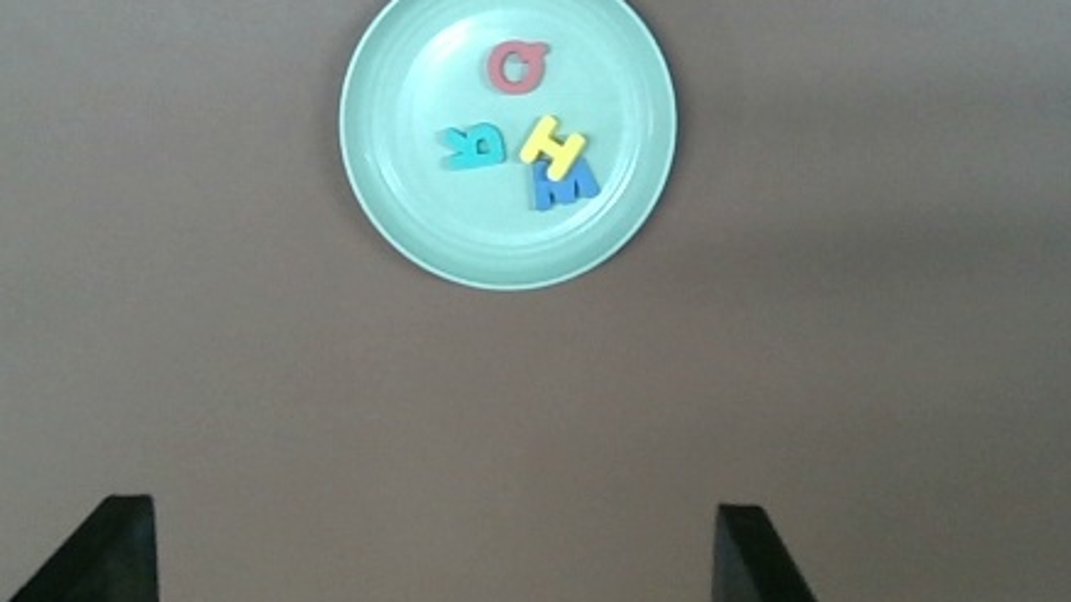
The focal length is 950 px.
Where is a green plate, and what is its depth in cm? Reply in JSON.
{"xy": [453, 84], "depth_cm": 57.9}
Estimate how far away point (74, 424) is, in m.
0.633
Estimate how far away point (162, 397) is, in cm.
62.7
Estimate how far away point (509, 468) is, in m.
0.629
